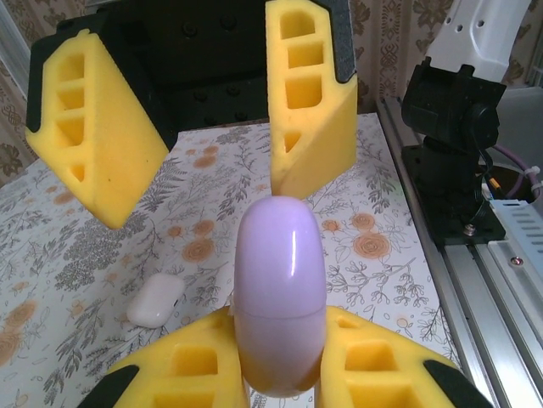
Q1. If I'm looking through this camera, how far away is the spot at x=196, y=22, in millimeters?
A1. ~128 mm

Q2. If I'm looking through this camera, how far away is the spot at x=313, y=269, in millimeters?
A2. ~68 mm

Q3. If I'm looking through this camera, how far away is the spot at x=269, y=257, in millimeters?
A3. ~67 mm

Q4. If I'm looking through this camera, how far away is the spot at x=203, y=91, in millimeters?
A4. ~152 mm

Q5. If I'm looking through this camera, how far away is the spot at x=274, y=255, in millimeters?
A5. ~67 mm

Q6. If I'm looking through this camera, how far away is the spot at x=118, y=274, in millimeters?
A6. ~388 mm

